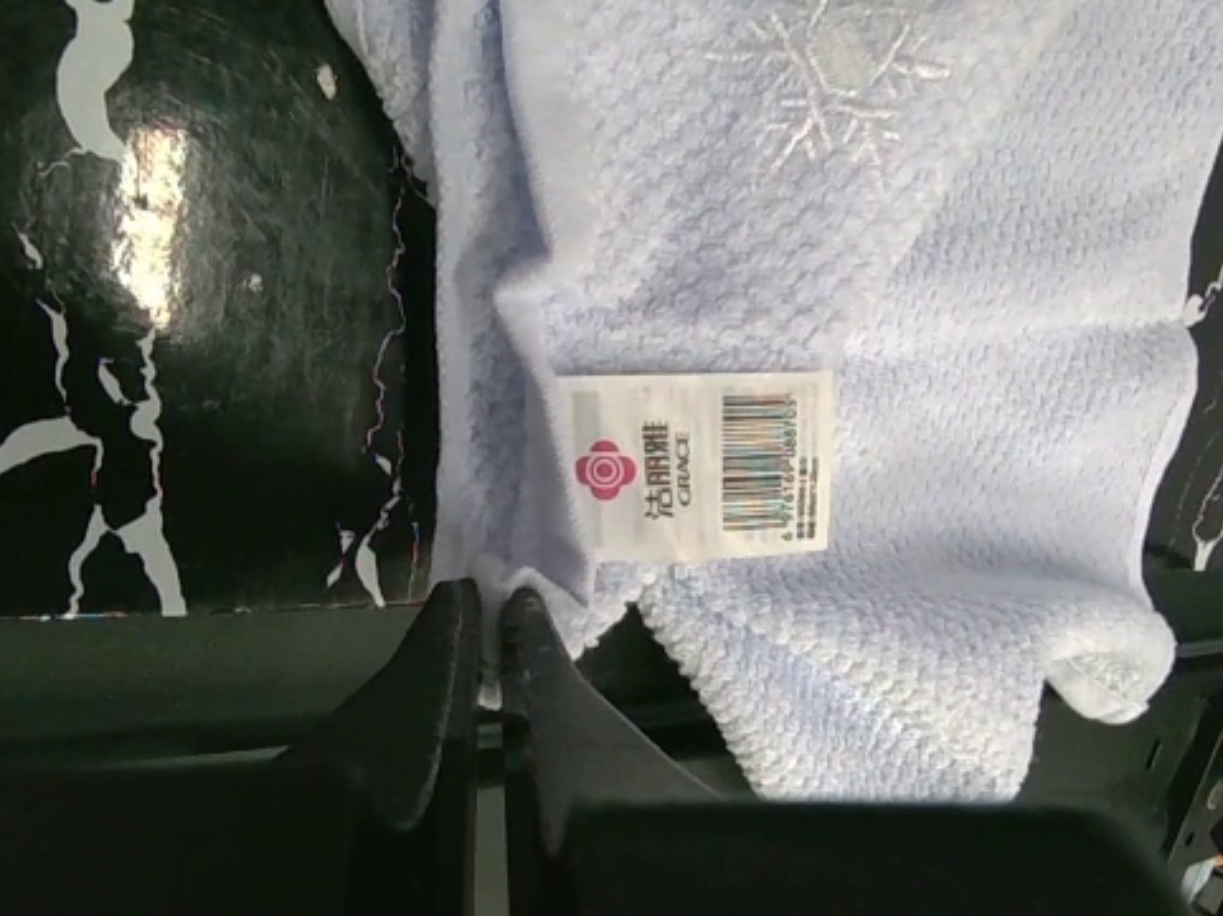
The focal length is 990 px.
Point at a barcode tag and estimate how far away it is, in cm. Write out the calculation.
Location: (696, 468)
Endpoints: (697, 377), (700, 560)
Span in pixels = sqrt((700 - 697)^2 + (560 - 377)^2) = 183 px
Physical span ≈ 2.9 cm
Depth = focal length * physical span / span in pixels = 990 * 2.9 / 183 = 15.7 cm
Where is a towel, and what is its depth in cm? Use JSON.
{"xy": [884, 133], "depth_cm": 15.8}
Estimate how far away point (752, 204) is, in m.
0.150
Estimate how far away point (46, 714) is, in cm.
14.8
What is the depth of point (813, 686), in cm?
18.8
